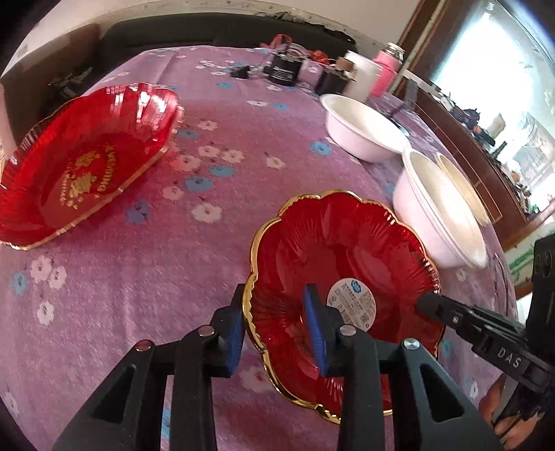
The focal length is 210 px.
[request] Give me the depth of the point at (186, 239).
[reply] ~0.137 m
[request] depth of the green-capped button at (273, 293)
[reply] not in frame
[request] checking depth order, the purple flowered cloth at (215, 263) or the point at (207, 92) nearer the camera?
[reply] the purple flowered cloth at (215, 263)
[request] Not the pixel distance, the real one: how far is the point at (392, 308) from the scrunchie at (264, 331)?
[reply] no scrunchie in this image
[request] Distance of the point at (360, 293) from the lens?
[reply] ~0.141 m
